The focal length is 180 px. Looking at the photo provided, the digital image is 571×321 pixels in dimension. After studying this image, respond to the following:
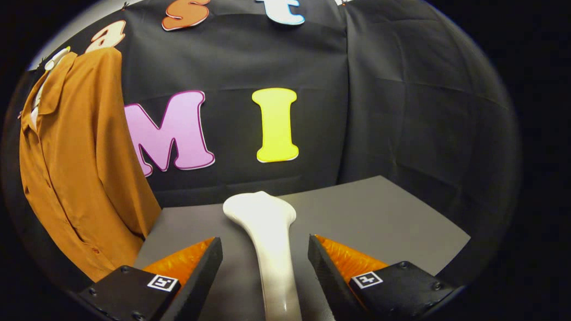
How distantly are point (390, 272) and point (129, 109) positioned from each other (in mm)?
768

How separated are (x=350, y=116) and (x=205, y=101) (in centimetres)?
61.6

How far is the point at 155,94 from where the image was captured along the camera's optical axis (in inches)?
18.12

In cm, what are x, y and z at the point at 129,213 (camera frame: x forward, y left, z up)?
(18.6, 23.7, -9.3)

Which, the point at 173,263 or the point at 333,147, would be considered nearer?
the point at 173,263

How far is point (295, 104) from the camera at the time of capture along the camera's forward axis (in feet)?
2.183

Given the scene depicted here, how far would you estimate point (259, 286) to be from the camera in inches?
6.19

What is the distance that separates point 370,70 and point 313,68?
9.98 inches

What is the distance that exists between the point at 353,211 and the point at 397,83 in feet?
2.062

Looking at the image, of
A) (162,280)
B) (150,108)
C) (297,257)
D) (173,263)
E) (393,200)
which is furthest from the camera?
(150,108)

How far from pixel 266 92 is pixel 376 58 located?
520 mm

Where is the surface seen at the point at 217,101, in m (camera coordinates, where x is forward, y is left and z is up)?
(0.558, 0.229, 0.238)

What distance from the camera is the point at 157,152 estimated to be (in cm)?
53.0

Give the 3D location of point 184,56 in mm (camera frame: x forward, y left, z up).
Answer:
(452, 336, 428)

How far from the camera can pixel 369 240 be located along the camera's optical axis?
217mm

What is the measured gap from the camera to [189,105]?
0.526 meters

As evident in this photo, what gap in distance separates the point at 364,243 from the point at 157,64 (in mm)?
795

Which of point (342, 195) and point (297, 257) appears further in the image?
point (342, 195)

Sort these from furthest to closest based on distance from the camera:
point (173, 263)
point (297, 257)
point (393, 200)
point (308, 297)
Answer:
point (393, 200) → point (297, 257) → point (308, 297) → point (173, 263)

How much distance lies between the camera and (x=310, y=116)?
2.320 ft

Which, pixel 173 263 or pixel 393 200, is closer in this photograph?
pixel 173 263

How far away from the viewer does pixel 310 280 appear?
16.5 cm

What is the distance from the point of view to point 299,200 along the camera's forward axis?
1.077 ft
